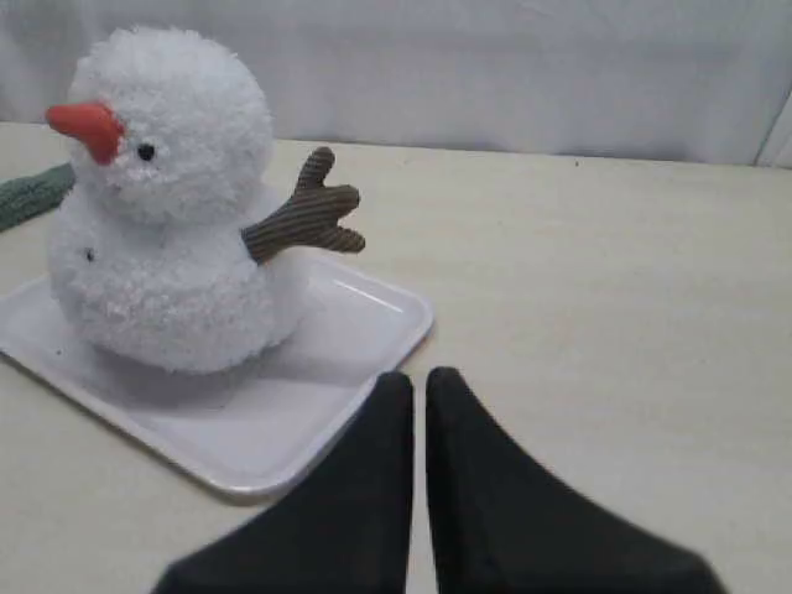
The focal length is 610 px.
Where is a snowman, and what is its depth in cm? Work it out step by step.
Location: (162, 210)
Edge pixels: (68, 104), (290, 330)
Apparent span = sqrt((290 - 68)^2 + (330 - 104)^2) = 317 px
Actual span ≈ 17.1 cm
Distance = focal length * actual span / apparent span = 610 * 17.1 / 317 = 32.9 cm
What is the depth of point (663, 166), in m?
0.679
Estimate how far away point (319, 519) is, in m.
0.067
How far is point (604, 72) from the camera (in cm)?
63.3
